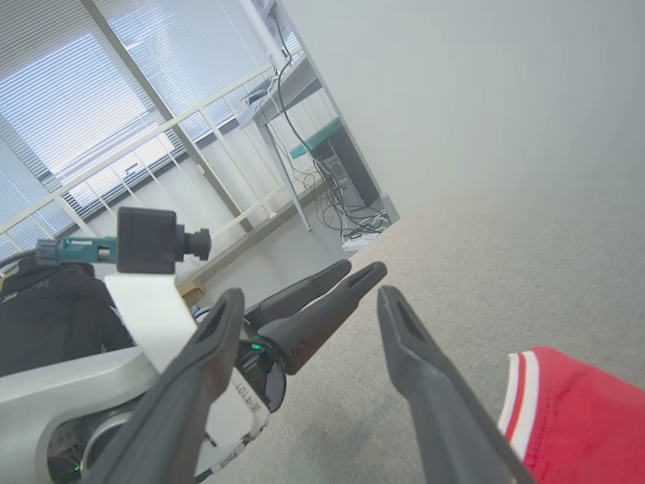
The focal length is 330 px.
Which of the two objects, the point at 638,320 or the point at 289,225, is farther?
the point at 289,225

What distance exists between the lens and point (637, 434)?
15.4 cm

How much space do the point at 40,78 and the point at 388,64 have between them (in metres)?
2.26

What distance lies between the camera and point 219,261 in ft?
8.40

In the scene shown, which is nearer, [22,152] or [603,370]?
[603,370]

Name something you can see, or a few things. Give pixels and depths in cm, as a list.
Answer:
- white railing [159,126]: 229.5 cm
- desk [287,77]: 119.6 cm

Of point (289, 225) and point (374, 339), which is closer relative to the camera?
point (374, 339)

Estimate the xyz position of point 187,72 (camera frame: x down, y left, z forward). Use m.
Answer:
(-1.167, 0.937, 2.325)

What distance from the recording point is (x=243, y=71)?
2475 millimetres

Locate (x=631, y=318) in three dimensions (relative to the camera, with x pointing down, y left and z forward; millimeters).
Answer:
(50, -205, 219)

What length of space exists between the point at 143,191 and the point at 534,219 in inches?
97.81

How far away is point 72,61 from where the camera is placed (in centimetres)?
202.8

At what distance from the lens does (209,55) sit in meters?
2.37

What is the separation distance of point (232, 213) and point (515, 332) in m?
2.52

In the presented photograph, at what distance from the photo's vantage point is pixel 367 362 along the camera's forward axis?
1.047 ft

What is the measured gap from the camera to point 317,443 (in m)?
0.27

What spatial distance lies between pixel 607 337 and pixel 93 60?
2.76m

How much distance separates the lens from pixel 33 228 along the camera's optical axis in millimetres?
2040
